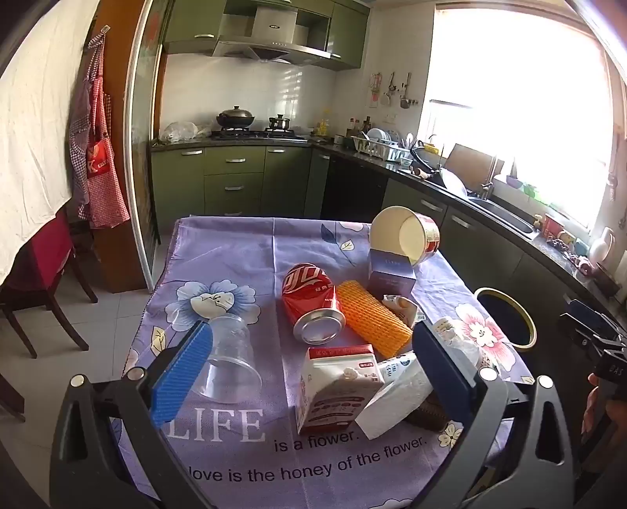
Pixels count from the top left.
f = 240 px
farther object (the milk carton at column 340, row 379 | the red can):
The red can.
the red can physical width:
2.6 in.
